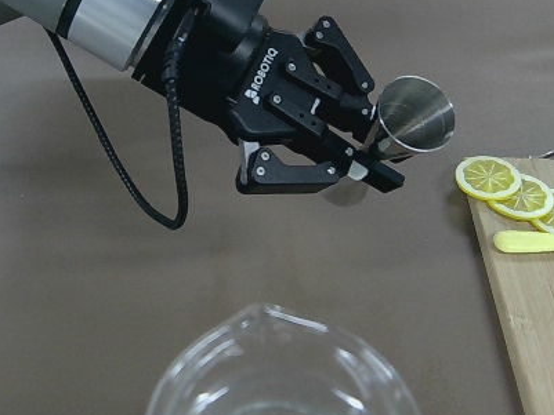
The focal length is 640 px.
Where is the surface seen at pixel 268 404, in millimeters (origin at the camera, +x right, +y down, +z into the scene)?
(-7, 143, 478)

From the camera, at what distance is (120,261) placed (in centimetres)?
57.4

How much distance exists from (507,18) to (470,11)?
4.7 centimetres

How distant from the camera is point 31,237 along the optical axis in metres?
0.59

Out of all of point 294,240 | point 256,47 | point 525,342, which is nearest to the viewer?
point 256,47

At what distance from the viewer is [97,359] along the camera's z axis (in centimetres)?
51.2

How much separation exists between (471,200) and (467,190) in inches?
0.43

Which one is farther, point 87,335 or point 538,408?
point 87,335

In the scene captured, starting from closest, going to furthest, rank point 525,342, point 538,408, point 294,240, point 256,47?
point 256,47
point 538,408
point 525,342
point 294,240

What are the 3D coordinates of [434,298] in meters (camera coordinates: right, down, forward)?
(0.131, 0.076, 0.560)

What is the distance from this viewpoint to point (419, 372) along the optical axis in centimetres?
51.5

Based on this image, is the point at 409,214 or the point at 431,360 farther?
the point at 409,214

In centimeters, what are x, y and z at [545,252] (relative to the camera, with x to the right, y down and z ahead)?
(22.7, 3.8, 57.1)

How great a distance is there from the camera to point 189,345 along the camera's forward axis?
1.702 feet

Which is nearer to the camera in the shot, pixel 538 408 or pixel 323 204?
pixel 538 408

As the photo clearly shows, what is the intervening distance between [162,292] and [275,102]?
22.5cm

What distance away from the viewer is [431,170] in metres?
0.66

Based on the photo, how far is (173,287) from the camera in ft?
1.83

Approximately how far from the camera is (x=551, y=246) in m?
0.57

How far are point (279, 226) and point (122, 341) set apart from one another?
0.585ft

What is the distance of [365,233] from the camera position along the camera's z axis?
1.980ft

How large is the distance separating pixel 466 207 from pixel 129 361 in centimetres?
34.1

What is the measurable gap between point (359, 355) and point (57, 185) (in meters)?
0.34
